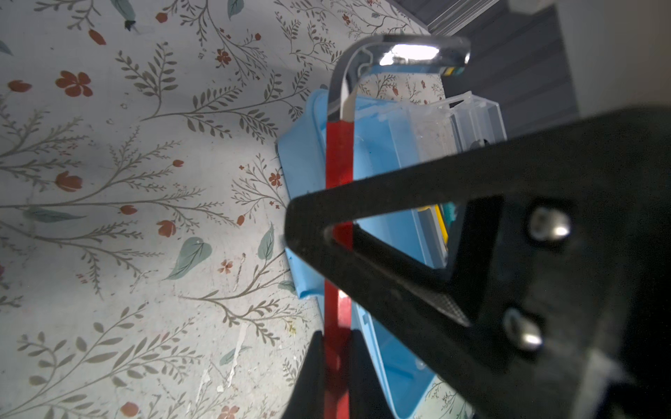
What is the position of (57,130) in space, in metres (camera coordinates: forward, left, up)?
(0.143, 0.169, 0.045)

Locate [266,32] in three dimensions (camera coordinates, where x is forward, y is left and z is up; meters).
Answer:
(0.253, 0.075, 0.179)

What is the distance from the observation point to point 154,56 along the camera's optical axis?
0.599 ft

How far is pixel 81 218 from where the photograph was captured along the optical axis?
144 millimetres

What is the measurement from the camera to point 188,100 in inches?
7.61

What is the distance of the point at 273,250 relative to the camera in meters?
0.22

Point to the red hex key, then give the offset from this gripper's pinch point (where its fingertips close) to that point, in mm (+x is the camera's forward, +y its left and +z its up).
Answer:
[339,155], offset (-11, -2, 69)

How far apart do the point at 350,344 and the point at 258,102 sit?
8.82 inches

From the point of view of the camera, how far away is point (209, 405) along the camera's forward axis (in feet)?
0.56

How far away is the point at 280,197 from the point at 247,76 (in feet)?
0.38

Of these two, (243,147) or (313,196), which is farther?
(243,147)

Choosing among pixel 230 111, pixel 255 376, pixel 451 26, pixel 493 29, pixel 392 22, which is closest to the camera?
pixel 255 376

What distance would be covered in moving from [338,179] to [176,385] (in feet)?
0.59

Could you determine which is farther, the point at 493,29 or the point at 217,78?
the point at 493,29

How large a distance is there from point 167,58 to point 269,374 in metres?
0.26

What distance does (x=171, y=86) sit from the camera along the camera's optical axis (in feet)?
0.61

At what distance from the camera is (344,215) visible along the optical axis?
0.218 ft

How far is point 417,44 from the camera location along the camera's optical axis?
8.2 centimetres
